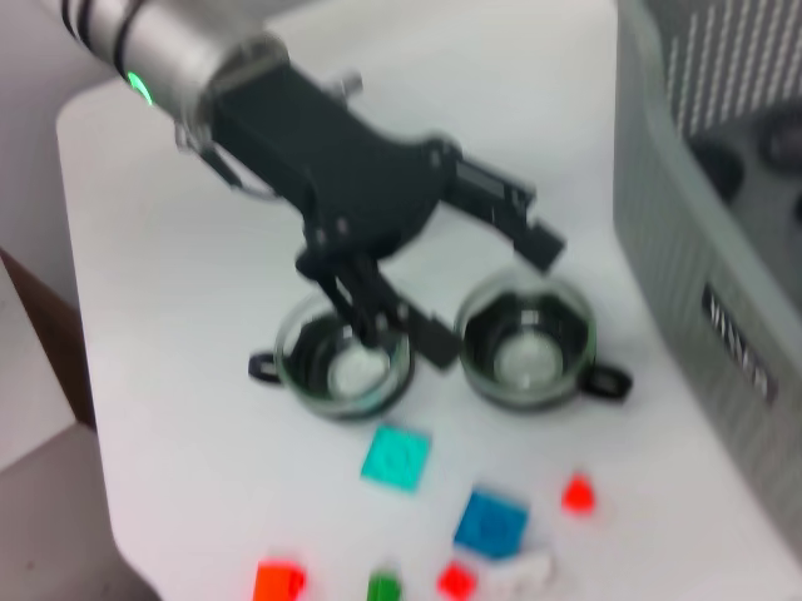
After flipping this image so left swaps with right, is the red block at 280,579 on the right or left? Right
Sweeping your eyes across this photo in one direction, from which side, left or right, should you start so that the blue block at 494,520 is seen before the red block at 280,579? Right
